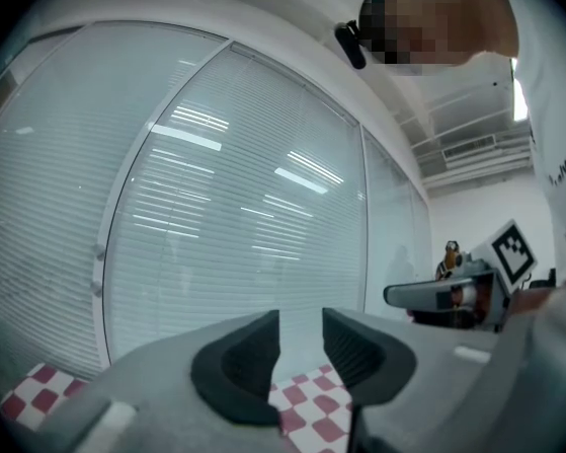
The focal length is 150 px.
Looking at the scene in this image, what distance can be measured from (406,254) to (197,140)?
6.214ft

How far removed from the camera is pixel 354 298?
771mm

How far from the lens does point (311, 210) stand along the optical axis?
711mm

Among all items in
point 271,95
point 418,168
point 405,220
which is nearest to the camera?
point 271,95

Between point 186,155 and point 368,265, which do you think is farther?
point 368,265

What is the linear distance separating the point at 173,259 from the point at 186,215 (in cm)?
14.4

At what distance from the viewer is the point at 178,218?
17.03 inches

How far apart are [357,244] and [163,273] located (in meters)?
0.94

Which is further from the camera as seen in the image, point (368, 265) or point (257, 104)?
point (368, 265)

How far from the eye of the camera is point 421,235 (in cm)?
172.9

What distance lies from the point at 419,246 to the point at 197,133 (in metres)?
2.51

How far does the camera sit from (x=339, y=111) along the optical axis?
107.0 centimetres

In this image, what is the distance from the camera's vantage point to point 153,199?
39.9 cm

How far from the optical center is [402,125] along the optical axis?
6.815 ft

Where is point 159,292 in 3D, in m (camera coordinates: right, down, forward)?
(-0.374, 0.191, 0.367)

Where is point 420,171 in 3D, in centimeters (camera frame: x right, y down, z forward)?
(275.3, -116.1, 235.0)

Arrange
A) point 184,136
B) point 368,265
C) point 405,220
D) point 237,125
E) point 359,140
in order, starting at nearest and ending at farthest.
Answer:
point 184,136 → point 237,125 → point 368,265 → point 359,140 → point 405,220

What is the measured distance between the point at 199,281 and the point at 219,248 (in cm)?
12.1

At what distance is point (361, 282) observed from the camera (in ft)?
2.71

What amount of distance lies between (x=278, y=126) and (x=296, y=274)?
2.313ft

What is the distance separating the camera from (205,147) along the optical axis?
500 millimetres

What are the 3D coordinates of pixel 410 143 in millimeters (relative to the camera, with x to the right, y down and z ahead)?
(2528, -1729, 2315)

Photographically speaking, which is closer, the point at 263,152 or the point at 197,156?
the point at 197,156
